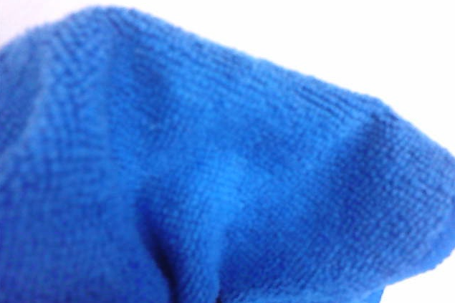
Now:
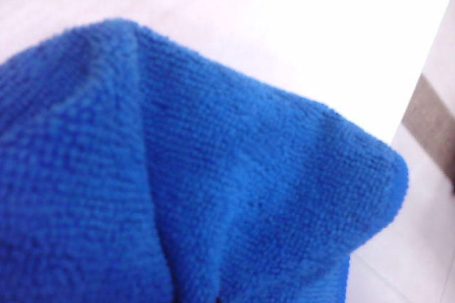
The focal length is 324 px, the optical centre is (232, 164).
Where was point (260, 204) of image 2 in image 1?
moved
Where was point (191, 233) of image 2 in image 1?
moved
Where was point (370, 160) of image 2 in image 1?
moved
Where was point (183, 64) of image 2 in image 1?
moved
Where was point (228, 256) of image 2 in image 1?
moved
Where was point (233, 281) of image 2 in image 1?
moved
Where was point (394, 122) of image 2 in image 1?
out of view
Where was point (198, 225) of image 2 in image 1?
moved
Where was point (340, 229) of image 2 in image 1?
moved
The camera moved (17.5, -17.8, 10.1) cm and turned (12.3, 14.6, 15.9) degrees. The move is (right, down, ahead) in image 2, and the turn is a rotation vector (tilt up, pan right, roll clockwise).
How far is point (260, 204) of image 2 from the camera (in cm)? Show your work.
In image 1: it moved, so can't triangulate
Estimated depth ≈ 8.6 cm
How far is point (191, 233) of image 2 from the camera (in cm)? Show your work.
In image 1: it moved, so can't triangulate
Estimated depth ≈ 7.6 cm
